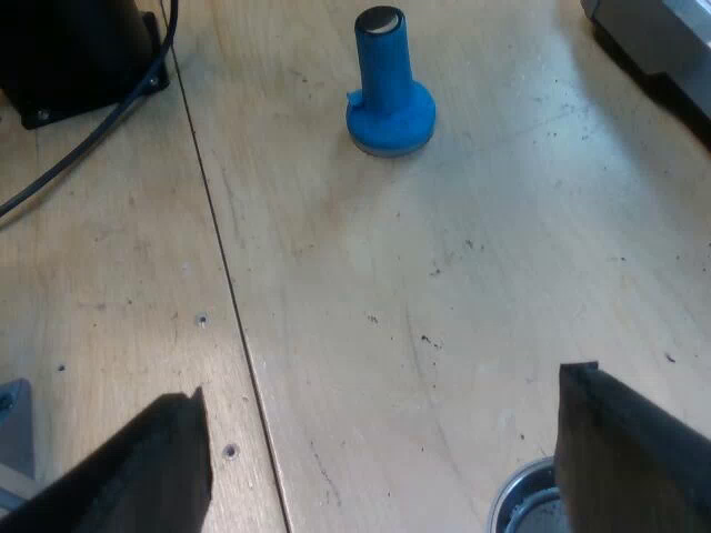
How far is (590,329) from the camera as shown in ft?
0.993

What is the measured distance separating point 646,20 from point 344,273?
204 millimetres

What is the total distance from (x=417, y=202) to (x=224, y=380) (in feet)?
0.436

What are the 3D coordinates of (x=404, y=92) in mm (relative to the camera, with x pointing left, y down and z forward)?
(-21, -98, 356)

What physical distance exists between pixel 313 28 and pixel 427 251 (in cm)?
19.4

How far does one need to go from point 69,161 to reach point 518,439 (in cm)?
29.1

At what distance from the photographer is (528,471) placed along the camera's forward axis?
23.4cm

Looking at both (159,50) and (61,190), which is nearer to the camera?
(61,190)

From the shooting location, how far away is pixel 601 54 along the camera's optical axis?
396 mm

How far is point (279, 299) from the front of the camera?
0.331 m

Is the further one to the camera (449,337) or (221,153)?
(221,153)

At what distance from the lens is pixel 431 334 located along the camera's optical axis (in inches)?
12.23

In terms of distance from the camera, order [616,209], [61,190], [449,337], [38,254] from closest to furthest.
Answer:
[449,337] → [616,209] → [38,254] → [61,190]

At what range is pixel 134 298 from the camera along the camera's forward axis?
0.342 metres

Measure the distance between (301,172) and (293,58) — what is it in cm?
9.7

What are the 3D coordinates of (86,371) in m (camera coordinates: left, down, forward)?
(0.131, 0.044, 0.322)

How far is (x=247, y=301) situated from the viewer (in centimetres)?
33.3

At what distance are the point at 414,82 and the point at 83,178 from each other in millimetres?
196

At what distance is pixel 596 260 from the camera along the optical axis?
322mm

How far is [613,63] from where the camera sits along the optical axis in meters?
0.390

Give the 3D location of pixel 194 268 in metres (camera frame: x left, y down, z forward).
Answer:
(0.087, -0.005, 0.348)

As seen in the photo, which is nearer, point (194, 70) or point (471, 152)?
point (471, 152)

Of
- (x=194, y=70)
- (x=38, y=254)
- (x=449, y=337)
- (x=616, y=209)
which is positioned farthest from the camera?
(x=194, y=70)
